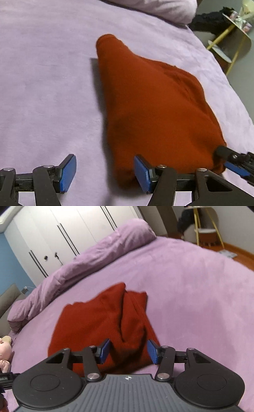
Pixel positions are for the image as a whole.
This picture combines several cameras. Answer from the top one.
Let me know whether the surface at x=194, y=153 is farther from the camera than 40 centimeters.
no
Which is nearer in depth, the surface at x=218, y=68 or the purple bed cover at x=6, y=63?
the purple bed cover at x=6, y=63
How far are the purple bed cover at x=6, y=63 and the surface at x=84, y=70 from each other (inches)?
5.3 inches
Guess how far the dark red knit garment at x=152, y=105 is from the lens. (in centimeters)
21.8 centimeters
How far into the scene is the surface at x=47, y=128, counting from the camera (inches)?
8.0 inches
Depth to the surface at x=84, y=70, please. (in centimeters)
30.5 centimeters
